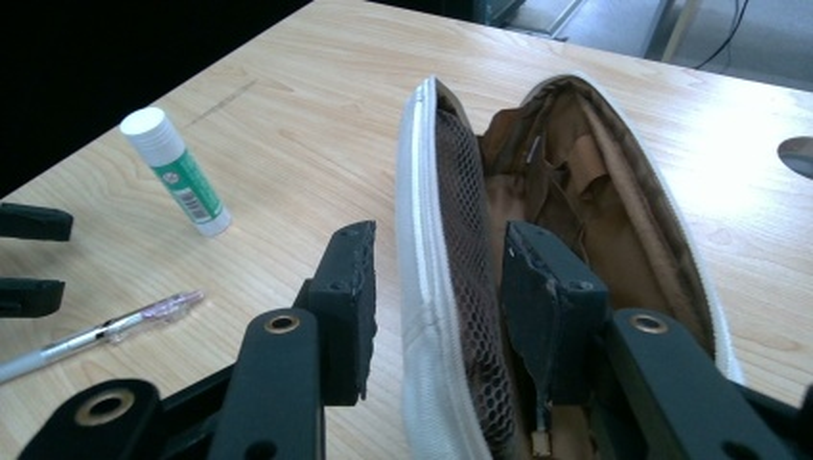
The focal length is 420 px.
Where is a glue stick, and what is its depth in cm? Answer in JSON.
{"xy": [148, 129], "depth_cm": 23.7}
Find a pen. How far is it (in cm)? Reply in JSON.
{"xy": [167, 311], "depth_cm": 26.4}
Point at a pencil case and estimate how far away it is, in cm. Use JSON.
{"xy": [557, 171], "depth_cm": 22.7}
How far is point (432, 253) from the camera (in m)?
0.143
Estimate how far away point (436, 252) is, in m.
0.143
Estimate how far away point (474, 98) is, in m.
0.380
